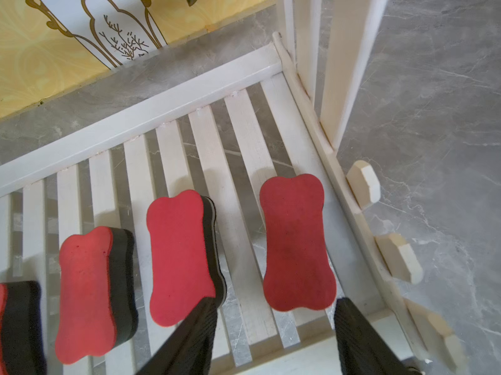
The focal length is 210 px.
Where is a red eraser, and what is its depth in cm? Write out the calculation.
Location: (299, 283)
Edges: (267, 246), (324, 240)
Apparent size = √((324 - 267)² + (246 - 240)²) = 57 px
Actual size ≈ 3.2 cm
Distance = focal length · actual size / apparent size = 210 · 3.2 / 57 = 11.8 cm
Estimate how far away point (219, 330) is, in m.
0.132
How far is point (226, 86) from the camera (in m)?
0.171
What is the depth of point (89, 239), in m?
0.138
